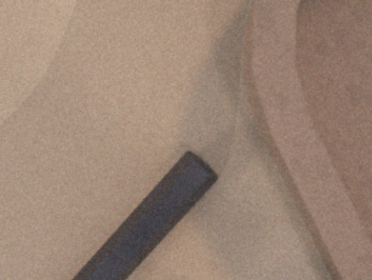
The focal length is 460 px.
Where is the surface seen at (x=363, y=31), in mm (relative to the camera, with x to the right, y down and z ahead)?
(39, -23, 103)

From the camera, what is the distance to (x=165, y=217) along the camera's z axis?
102 mm

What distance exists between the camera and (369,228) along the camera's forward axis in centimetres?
10.5

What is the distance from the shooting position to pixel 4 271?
0.373 ft

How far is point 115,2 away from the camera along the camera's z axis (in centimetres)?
10.8

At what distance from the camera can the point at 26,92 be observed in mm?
111

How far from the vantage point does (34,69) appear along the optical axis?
110 mm

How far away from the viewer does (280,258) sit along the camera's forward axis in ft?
0.361

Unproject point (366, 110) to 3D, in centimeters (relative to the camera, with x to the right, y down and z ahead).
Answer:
(4.0, -0.6, 10.4)

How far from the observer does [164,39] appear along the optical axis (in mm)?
108

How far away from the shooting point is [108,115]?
0.110 m
